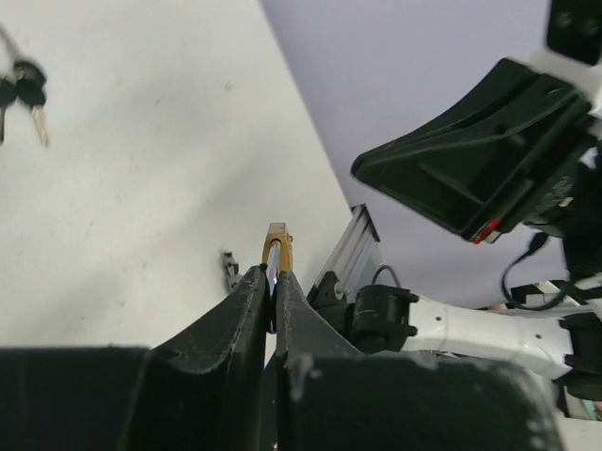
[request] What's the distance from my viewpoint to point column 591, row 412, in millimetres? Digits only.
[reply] 2201
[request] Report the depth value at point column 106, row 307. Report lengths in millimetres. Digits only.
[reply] 354
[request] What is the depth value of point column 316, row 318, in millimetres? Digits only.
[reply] 97
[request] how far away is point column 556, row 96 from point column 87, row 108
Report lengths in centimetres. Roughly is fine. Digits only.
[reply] 37
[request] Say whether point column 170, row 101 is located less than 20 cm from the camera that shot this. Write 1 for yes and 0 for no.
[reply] 0
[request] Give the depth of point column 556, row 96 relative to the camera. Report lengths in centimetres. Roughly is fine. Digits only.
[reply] 22
